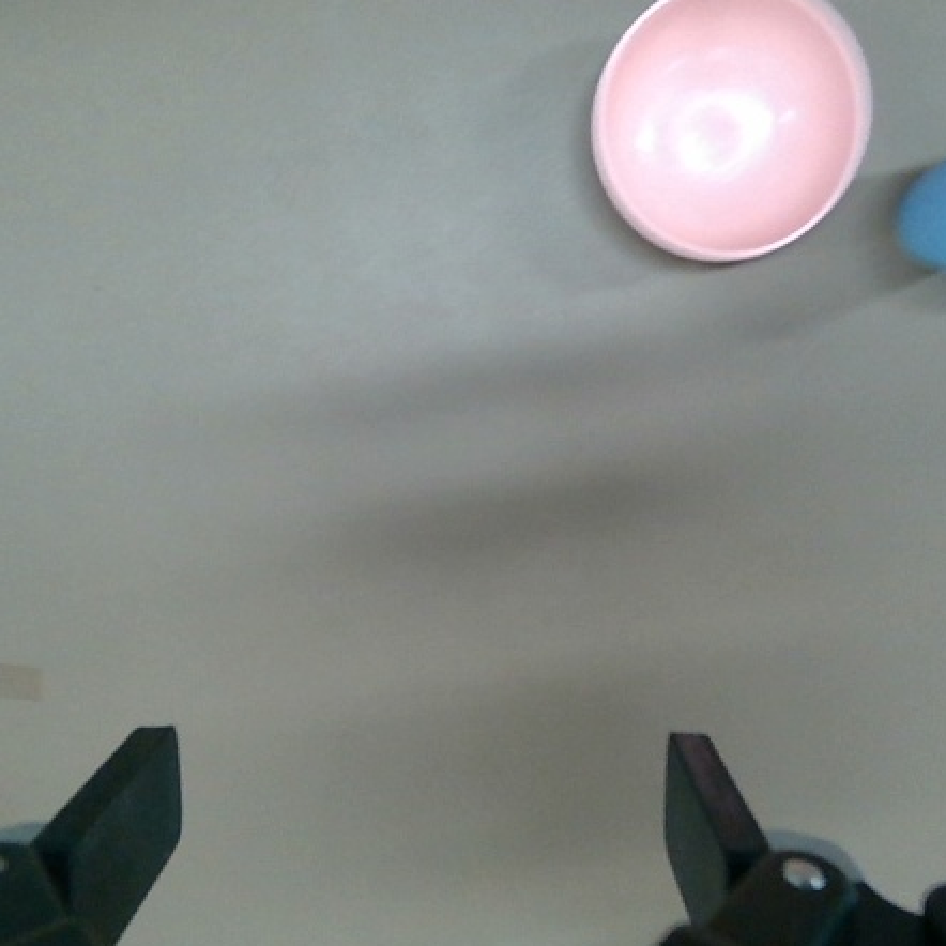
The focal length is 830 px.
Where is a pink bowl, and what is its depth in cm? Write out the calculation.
Pixel: (733, 90)
Edges: (593, 116), (870, 116)
Size in the image = 870 - 593 = 277 px
True size: about 13.8 cm
Distance = focal length * true size / size in the image = 830 * 13.8 / 277 = 41.4 cm
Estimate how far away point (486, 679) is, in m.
0.528
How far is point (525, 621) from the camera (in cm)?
52.0
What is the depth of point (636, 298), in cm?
48.3
